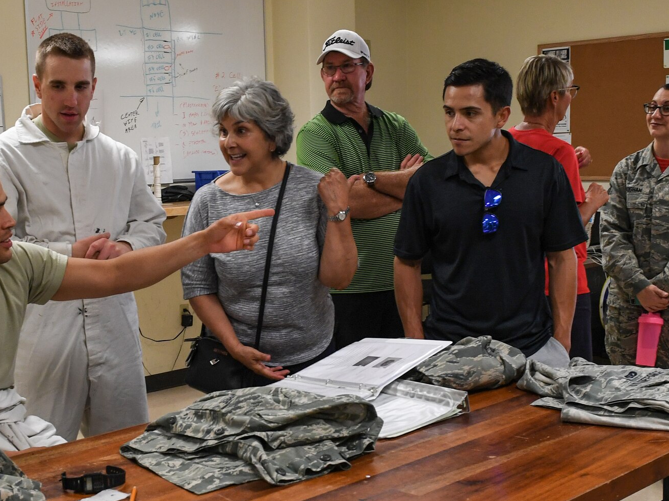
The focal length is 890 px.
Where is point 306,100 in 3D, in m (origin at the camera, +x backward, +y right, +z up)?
(-5.59, -0.18, 0.95)

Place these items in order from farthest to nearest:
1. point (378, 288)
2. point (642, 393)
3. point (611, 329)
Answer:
point (611, 329) > point (378, 288) > point (642, 393)

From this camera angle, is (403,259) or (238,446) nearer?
(238,446)

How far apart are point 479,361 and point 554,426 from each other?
11.3 inches

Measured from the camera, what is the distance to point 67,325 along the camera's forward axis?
98.3 inches

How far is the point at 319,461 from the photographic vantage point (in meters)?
1.56

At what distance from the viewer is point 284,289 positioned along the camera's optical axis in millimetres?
2377

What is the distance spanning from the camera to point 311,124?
2954mm

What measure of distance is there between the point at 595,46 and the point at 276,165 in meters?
3.84

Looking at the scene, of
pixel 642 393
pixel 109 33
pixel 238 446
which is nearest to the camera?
pixel 238 446

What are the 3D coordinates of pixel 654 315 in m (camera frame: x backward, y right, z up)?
(-3.91, 1.37, -0.28)

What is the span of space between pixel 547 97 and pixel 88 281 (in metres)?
1.79

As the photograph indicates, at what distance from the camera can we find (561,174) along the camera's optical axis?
8.08ft

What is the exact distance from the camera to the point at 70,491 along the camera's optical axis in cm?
147

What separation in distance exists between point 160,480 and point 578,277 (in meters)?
1.76

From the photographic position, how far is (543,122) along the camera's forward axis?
3170 millimetres

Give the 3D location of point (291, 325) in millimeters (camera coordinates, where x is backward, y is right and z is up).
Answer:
(-2391, -115, -200)

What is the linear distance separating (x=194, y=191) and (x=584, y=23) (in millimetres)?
2714

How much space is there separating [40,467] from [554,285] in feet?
4.92

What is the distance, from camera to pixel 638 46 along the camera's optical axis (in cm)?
551

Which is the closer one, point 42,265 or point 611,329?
point 42,265

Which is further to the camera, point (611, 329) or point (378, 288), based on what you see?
point (611, 329)

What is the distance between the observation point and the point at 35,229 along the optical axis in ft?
8.16
